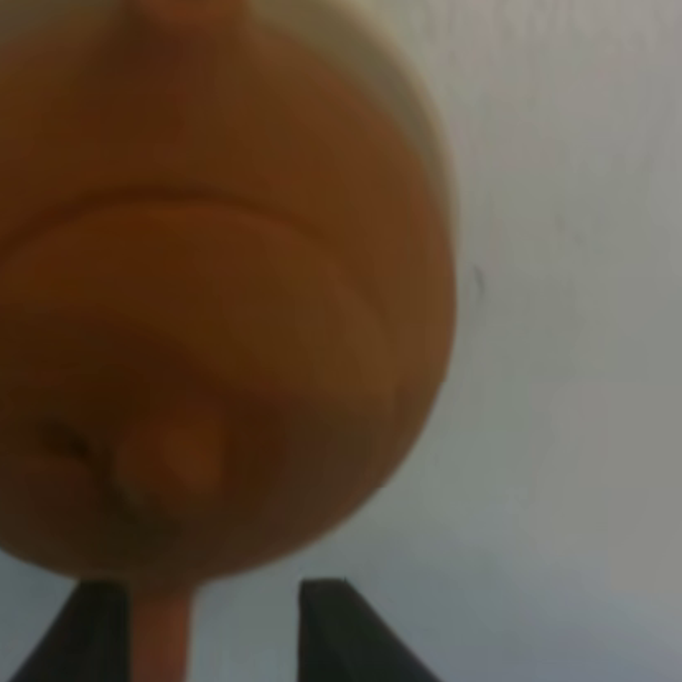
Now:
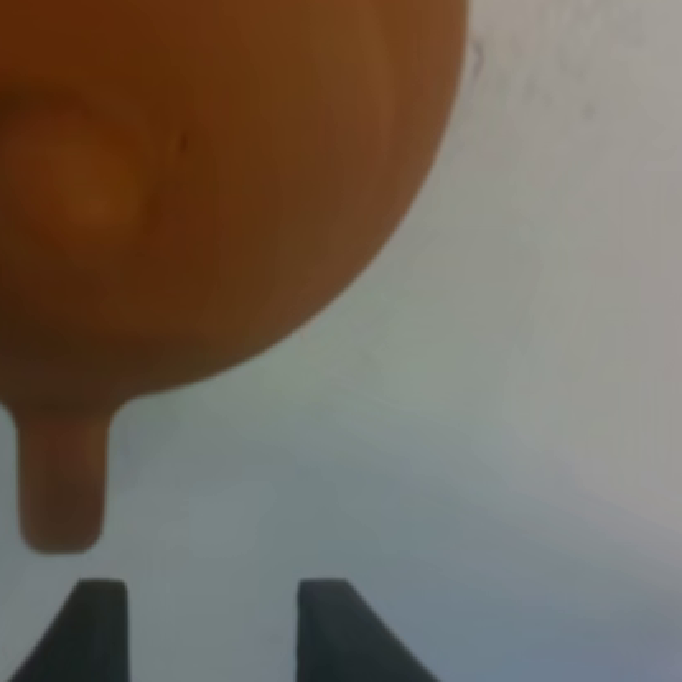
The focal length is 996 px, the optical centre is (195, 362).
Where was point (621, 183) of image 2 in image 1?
[609, 372]
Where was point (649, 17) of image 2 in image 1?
[619, 244]
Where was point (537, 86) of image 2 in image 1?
[529, 299]
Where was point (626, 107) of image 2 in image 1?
[606, 313]
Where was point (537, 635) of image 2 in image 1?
out of view
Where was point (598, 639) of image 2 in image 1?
out of view
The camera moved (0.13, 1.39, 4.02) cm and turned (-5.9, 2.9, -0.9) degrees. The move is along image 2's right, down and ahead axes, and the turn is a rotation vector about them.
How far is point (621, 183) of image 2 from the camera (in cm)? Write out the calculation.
Same point in image 1: (609, 372)
Lens distortion: small
Corrected for the turn = (609, 372) rotated by (5.9, -2.9, 0.9) degrees = (553, 276)
Shift in y = 276 - 183 = 93 px
Pixels from centre = 276 - 362 = -86 px
Depth = (focal length × move down - pixels from centre × move ahead) / shift = (996 × 1.39 - (-86) × 4.02) / 93 = (1384.44 - (-345.72)) / 93 = 1730.16 / 93 = 18.6 cm
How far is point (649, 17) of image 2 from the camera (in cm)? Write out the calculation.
Same point in image 1: (619, 244)
Lens distortion: small
Corrected for the turn = (619, 244) rotated by (5.9, -2.9, 0.9) degrees = (570, 148)
Shift in y = 148 - 17 = 131 px
Pixels from centre = 148 - 362 = -214 px
Depth = (focal length × move down - pixels from centre × move ahead) / shift = (996 × 1.39 - (-214) × 4.02) / 131 = (1384.44 - (-860.28)) / 131 = 2244.72 / 131 = 17.1 cm
